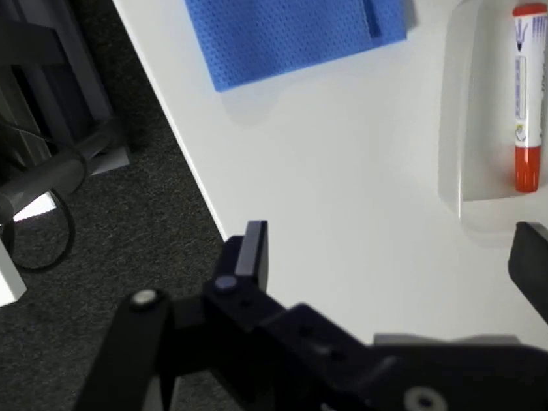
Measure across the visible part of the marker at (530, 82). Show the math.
Physical size ≈ 13.4 cm
Endpoints: (530, 2), (532, 192)
Size in pixels = √((532 − 530)² + (192 − 2)²) = 190 px
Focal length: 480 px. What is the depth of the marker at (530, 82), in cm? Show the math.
Depth = focal length × physical size / size in pixels = 480 × 13.4 / 190 = 33.9 cm
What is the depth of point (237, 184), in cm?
32.7
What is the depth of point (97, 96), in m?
1.101
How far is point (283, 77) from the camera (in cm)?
31.3
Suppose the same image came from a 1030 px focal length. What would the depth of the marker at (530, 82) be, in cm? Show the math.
Depth = focal length × physical size / size in pixels = 1030 × 13.4 / 190 = 72.6 cm
